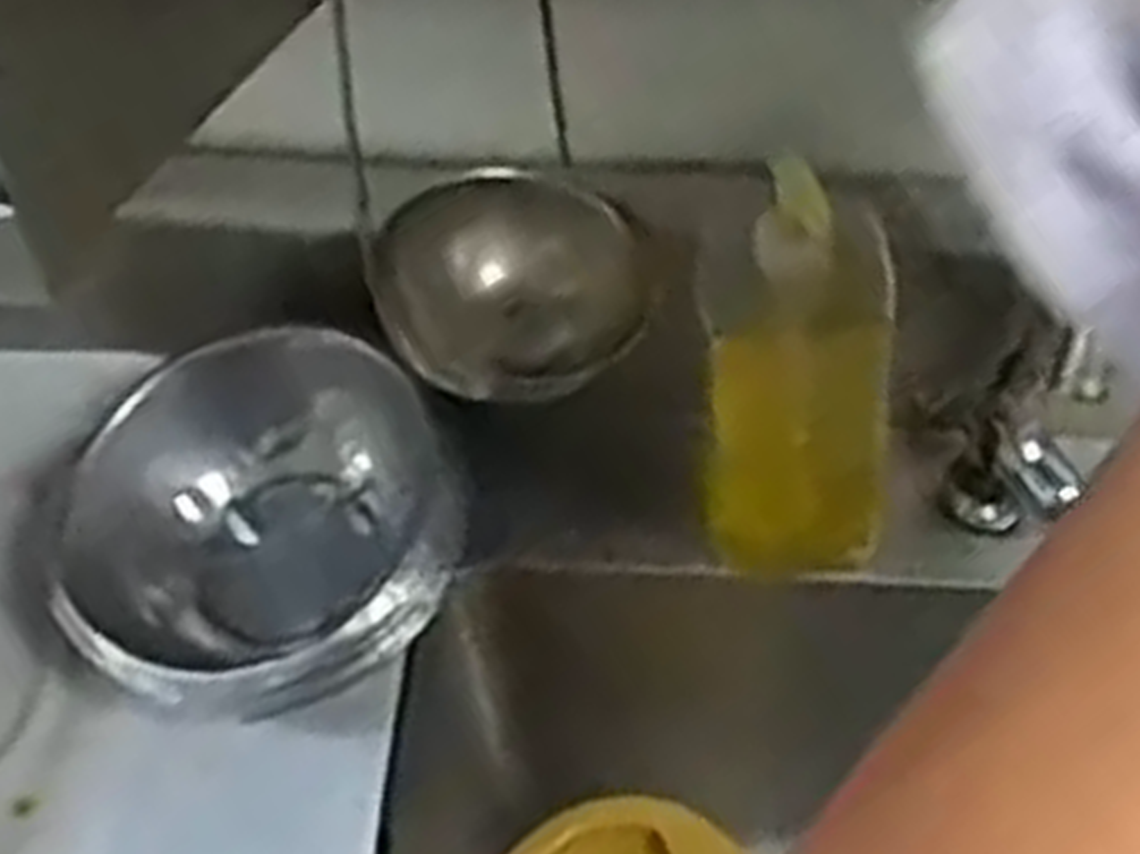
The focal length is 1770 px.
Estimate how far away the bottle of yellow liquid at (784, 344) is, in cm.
74.5
